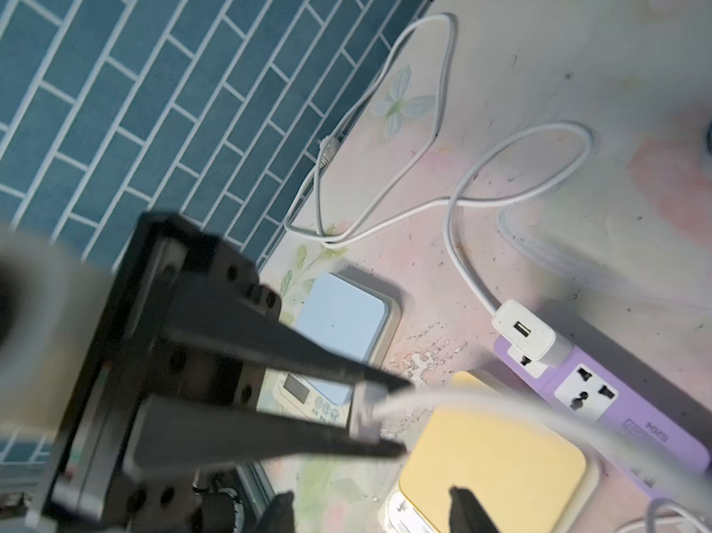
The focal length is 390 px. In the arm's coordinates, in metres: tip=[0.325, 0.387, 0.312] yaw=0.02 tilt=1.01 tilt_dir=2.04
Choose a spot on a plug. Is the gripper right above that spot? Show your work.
Plug: pixel (539, 343)
Where the gripper would land: (566, 479)
Gap right in the picture ≈ 0.008 m (measured in the arm's xy plane; from this camera angle, the point appears left of the landing spot)
Gap up in the picture ≈ 0.085 m
Picture right, in the arm's axes = (cos(yaw), sin(yaw)) = (cos(0.02), sin(0.02)) = (1.000, 0.020)
Picture up, in the arm's axes = (-sin(yaw), cos(yaw)) = (-0.020, 1.000)
Move = gap right × picture right + gap up × picture up = 0.008 × (1.000, 0.020) + 0.085 × (-0.020, 1.000) = (0.006, 0.085) m
Goal = tip + move = (0.325, 0.387) + (0.006, 0.085) = (0.331, 0.472) m
Length of the move = √(0.006² + 0.085²) = 0.085 m
Lined up (within 0.02 m)? 0.085 ≥ 0.02, so no
